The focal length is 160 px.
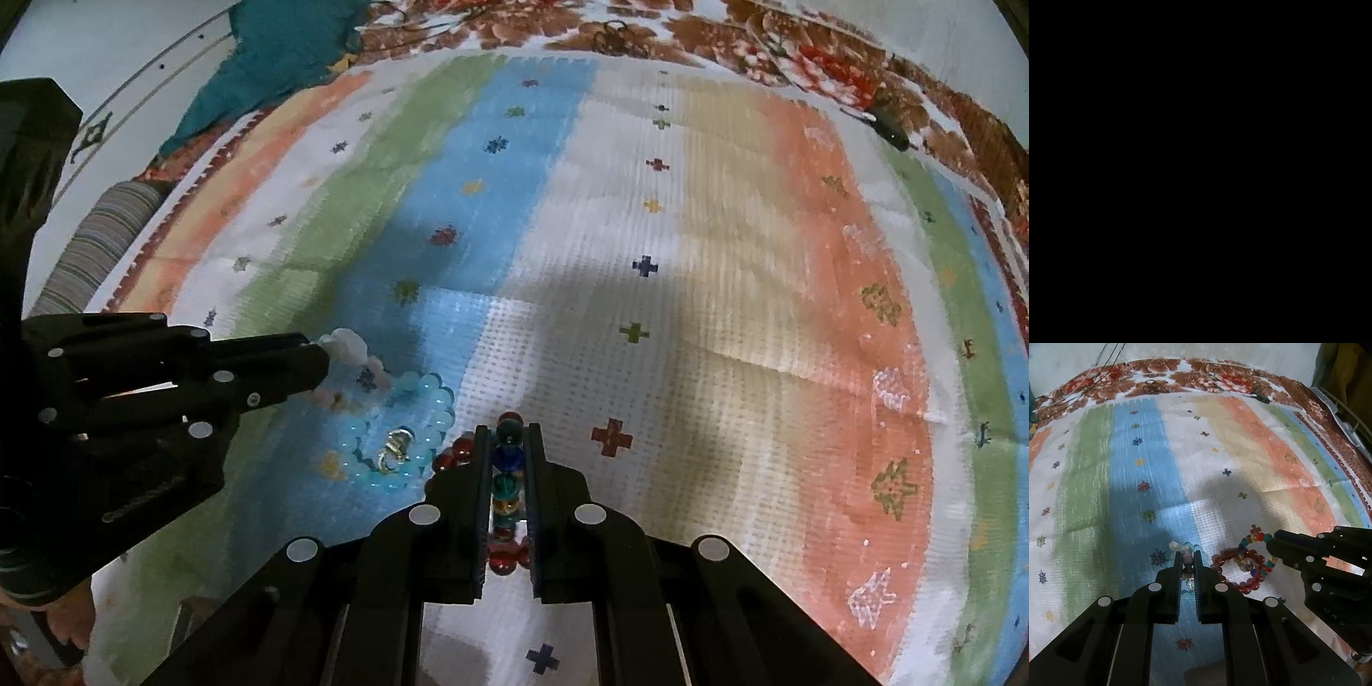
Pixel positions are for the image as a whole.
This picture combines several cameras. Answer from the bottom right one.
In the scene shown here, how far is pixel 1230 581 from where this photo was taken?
18.9cm

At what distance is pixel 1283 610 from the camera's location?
58mm

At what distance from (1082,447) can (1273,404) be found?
0.701 m

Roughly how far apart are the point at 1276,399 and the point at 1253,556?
73.6 cm

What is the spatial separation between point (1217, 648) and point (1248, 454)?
337mm

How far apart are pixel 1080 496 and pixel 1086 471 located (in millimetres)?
57

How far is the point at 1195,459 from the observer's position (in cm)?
27.7

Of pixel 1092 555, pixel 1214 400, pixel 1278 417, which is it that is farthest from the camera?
pixel 1278 417

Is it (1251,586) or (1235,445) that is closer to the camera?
(1251,586)

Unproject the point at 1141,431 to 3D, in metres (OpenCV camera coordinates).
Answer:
(-0.122, -0.178, 0.297)

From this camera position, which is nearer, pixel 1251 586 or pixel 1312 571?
pixel 1312 571

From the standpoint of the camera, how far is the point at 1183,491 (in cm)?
24.3

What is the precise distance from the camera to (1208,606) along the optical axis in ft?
0.227

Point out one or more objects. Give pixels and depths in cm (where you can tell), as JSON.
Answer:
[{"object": "striped cloth", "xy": [1237, 430], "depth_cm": 35.0}, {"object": "dark red bracelet", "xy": [1237, 582]}, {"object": "pastel bead bracelet", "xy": [1188, 559]}, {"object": "wire rack", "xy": [1356, 430]}]

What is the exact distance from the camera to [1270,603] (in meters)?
0.064

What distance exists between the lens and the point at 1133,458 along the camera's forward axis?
0.261 metres

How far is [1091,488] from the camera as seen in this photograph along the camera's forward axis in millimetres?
221

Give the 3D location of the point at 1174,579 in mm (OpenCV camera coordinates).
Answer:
(-14, 37, 87)
